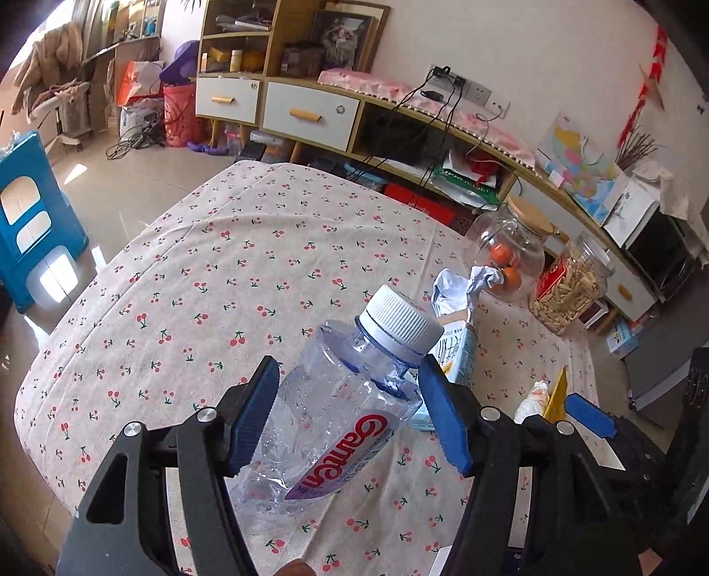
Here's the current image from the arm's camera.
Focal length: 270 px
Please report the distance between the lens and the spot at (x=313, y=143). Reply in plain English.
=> 889 millimetres or so.
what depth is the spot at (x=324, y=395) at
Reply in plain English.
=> Looks like 96 millimetres.
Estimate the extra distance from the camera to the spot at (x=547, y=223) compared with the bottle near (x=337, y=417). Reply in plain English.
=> Approximately 226 millimetres.
